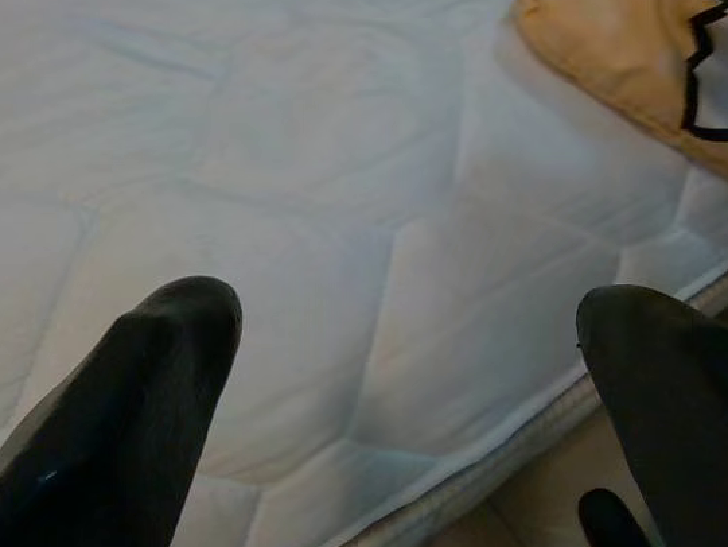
Prompt: is the point at <498, 189> further away than 40 cm from cam
Response: nope

Prompt: the point at <599, 12> further than 52 cm from cam
Response: nope

Prompt: Tell me how far into the scene the point at <440, 407> sits, measured from the camera. Round it.
Response: 23 cm

Prompt: What's the range from the camera to the point at <4, 271>? Round it.
Response: 21 cm

Prompt: Give me the range from the camera to the point at <443, 462>. Round it.
Response: 23 cm

Prompt: depth from camera for the point at <288, 121>
Round it.
Response: 24 cm

Prompt: Find the distance between the point at <215, 209> and the camera. Round it.
Response: 22 cm

